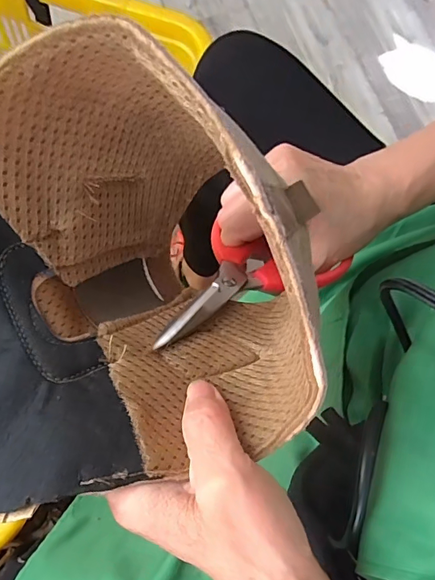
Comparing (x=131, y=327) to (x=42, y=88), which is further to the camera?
(x=131, y=327)

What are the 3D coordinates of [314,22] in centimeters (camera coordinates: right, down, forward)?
(24.0, -66.3, 129.1)

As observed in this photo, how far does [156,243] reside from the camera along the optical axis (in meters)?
0.263

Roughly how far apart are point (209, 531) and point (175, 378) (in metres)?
0.075

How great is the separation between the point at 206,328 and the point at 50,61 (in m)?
0.139

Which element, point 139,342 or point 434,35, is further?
point 434,35

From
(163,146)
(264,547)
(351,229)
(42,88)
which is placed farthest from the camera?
(351,229)

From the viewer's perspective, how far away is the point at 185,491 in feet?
0.536

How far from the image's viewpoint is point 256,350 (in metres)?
0.232

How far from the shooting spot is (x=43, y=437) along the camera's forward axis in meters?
0.169

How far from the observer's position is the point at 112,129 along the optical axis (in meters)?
0.211

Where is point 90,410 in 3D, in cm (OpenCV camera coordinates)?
(-5.7, 5.6, 18.1)

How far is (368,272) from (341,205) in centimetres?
9.9

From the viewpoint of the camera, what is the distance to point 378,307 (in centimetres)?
35.1

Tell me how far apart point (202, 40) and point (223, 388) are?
1.990 ft

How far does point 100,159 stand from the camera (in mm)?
215

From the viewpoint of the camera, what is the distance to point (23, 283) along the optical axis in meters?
0.199

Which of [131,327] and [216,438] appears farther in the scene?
[131,327]

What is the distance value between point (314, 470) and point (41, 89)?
0.778ft

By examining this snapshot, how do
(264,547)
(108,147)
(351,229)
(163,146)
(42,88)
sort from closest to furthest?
(264,547) < (42,88) < (108,147) < (163,146) < (351,229)

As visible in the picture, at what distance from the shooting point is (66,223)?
21.4cm

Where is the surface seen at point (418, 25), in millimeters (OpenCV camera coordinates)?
(507, -650, 1312)

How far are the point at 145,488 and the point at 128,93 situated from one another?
169mm
